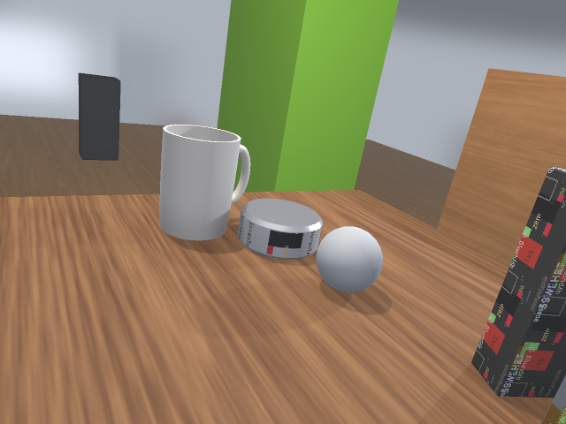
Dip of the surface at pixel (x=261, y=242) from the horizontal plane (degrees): 90
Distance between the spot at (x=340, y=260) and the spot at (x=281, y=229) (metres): 0.08
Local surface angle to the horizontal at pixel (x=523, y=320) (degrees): 90
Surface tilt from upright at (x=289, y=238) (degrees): 0
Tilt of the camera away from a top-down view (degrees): 70
